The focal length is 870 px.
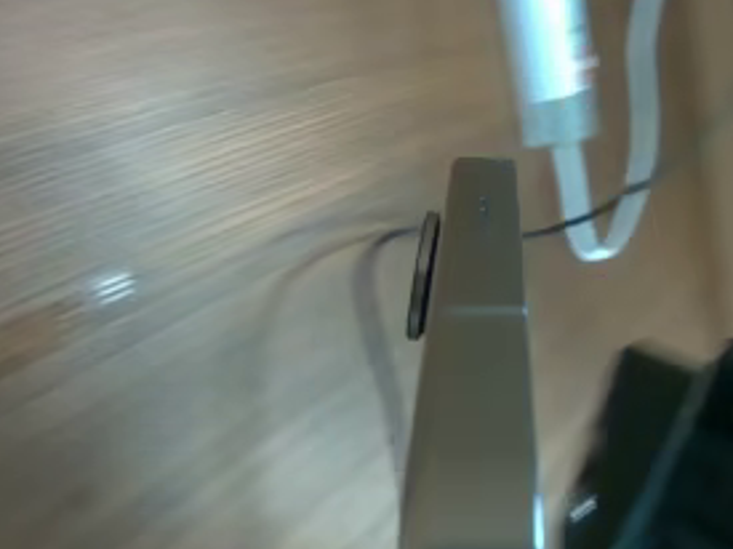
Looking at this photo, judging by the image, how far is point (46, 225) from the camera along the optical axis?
294 mm

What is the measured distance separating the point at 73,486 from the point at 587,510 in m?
0.188

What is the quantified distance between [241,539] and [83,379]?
0.327 ft

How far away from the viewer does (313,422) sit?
390 millimetres

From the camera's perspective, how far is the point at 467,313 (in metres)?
0.089

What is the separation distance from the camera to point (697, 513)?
0.199 meters

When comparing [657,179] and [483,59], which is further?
[657,179]

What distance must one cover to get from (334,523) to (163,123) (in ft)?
0.631

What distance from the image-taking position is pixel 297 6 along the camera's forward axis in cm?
39.2

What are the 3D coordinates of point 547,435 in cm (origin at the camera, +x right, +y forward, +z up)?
(12.5, 57.8, -11.1)

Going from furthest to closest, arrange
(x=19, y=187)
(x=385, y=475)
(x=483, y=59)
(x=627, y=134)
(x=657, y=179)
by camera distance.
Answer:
(x=657, y=179) → (x=627, y=134) → (x=483, y=59) → (x=385, y=475) → (x=19, y=187)

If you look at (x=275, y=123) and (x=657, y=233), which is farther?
(x=657, y=233)

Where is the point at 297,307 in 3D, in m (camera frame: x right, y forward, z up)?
(-0.029, 0.385, -0.015)

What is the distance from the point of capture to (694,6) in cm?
86.7

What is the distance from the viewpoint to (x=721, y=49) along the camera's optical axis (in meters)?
0.872

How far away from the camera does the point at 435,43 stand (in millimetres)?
479

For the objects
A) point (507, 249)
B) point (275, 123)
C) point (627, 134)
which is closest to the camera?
point (507, 249)

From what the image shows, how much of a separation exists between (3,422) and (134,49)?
0.135 meters

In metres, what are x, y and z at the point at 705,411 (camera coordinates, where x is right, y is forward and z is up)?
(0.083, 0.200, -0.033)

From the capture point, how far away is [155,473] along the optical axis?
0.323m

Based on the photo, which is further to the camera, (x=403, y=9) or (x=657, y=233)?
(x=657, y=233)

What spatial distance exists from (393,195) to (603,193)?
27.9cm
